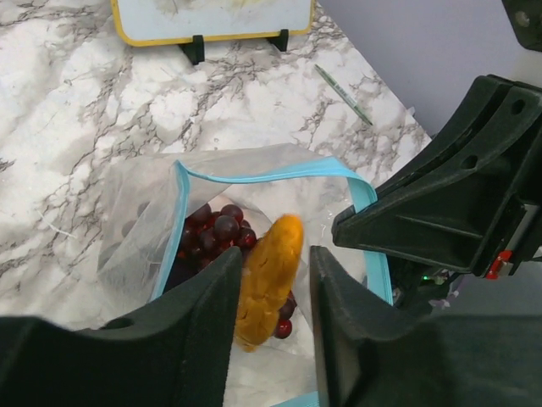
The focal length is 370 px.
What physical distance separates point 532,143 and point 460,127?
0.124 ft

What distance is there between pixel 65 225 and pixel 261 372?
9.75 inches

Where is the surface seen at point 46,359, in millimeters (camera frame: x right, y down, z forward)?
(-23, 16, 39)

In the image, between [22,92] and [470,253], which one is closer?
[470,253]

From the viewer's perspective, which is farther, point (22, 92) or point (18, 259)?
point (22, 92)

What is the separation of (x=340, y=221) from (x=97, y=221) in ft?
0.857

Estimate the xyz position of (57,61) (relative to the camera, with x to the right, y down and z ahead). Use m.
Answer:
(-0.224, -0.149, 0.397)

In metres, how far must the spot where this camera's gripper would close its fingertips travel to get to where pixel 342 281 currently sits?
0.052

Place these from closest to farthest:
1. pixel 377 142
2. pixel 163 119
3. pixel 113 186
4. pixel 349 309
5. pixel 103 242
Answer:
pixel 349 309 → pixel 103 242 → pixel 113 186 → pixel 163 119 → pixel 377 142

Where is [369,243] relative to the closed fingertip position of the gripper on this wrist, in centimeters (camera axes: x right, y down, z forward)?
(5.4, 0.2, 5.6)

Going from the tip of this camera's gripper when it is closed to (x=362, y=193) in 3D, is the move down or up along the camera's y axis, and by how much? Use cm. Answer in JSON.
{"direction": "up", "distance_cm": 2.6}

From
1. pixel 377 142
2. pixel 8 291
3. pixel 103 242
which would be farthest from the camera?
pixel 377 142

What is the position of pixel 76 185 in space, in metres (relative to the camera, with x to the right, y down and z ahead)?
(-0.189, -0.018, 0.368)

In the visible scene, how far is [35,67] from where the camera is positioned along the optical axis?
385 mm

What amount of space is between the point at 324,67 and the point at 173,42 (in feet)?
0.873

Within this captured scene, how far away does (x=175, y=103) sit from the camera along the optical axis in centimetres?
45.1

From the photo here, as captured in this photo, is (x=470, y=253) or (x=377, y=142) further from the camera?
(x=377, y=142)

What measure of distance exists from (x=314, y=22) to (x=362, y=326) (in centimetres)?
66.3

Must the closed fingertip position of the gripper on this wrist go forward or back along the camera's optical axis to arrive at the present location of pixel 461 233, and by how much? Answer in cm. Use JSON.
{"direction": "forward", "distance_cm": 4.7}

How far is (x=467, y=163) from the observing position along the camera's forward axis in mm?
181

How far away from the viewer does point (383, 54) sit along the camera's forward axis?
69.3 centimetres

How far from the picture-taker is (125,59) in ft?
1.434

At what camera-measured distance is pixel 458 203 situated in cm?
19.0

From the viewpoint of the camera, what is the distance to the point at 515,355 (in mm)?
30

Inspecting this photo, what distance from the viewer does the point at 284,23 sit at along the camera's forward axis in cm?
53.8

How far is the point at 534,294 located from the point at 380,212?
2.395ft

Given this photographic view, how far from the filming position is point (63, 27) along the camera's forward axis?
413 millimetres
